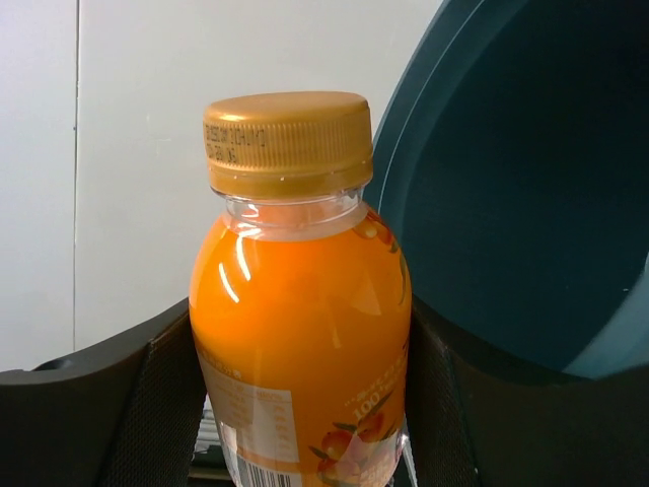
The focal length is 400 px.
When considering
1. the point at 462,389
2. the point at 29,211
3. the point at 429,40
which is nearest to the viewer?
the point at 462,389

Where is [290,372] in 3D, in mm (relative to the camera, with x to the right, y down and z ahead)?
(-8, 28, 90)

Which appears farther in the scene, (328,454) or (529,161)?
(529,161)

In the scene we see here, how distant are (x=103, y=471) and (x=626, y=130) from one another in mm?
304

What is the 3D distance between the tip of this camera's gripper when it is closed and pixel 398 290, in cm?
5.4

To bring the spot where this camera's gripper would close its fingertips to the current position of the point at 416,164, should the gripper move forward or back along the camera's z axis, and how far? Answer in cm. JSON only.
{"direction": "forward", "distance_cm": 13.5}

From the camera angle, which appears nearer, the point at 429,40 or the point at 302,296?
the point at 302,296

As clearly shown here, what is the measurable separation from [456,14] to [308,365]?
0.703ft

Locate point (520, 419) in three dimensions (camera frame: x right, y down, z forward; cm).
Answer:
(2.6, 2.2, 5.2)

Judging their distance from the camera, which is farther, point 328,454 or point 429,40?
point 429,40

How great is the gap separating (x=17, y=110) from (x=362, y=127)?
21.76 inches

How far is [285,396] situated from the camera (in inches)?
3.64

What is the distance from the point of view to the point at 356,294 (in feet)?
0.30

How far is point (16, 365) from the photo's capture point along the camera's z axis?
0.70 metres

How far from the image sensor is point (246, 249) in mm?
94

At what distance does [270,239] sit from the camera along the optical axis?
0.09 m

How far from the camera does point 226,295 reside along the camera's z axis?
93 mm

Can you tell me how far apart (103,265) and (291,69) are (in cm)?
40.4

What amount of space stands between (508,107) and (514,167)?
0.146ft

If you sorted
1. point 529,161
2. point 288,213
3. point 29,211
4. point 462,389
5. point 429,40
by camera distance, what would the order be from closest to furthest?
point 462,389 < point 288,213 < point 429,40 < point 529,161 < point 29,211

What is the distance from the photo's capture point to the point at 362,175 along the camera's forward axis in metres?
0.10

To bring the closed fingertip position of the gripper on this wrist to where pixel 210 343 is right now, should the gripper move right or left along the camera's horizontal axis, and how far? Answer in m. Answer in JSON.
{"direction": "left", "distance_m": 0.022}

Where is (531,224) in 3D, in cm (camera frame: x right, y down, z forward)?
(15.1, -1.8, 28.9)

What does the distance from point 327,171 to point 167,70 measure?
0.47 meters

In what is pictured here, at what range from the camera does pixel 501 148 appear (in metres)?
0.27

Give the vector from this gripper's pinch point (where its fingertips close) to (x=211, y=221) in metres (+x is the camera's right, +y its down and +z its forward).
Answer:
(-0.163, -0.058, 0.442)

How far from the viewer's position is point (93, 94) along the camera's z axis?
1.554ft
